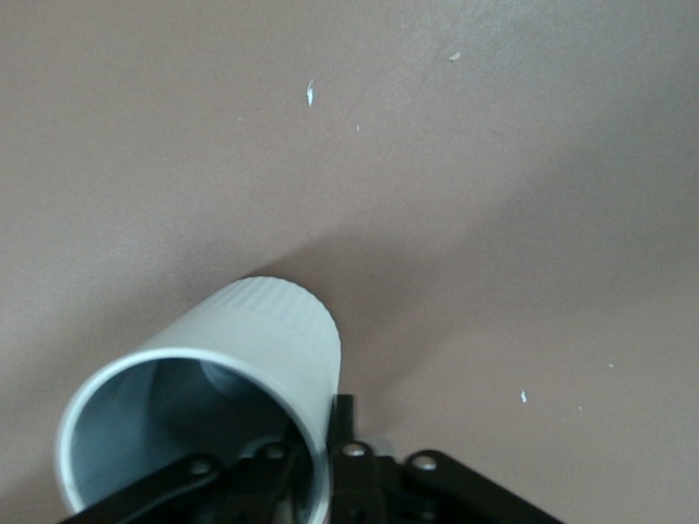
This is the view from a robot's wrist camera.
Along the camera's viewing axis, the surface at (239, 229) is 20.8 cm out.
The surface at (155, 183) appears at a camera distance of 20.4 cm.
The cup at (218, 382) is at a depth of 20.8 cm.
From where the picture was taken, the surface at (422, 313) is about 21.3 cm away.
